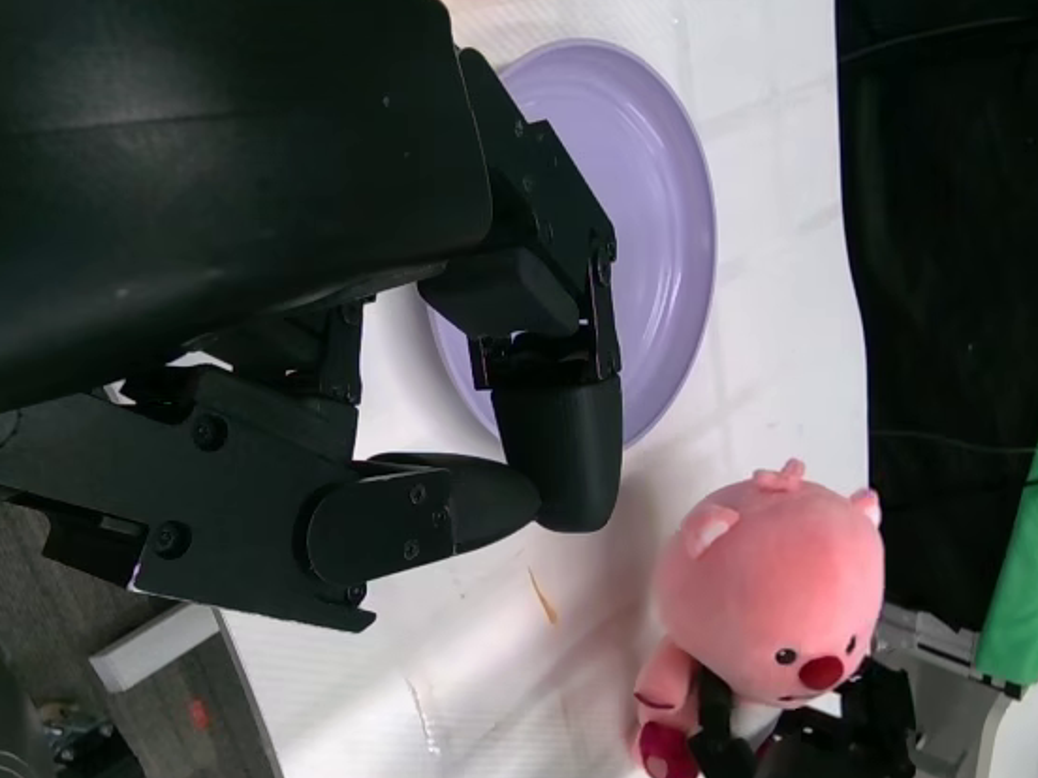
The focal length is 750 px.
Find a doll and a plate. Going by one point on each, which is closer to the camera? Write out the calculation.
Doll: pixel (777, 591), depth ≈ 36.4 cm
Plate: pixel (645, 175), depth ≈ 40.7 cm
Compare the depths: 36.4 < 40.7
Closer to the camera: doll
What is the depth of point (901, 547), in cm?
101.8
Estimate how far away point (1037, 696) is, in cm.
118.6
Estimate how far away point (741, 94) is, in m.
0.462
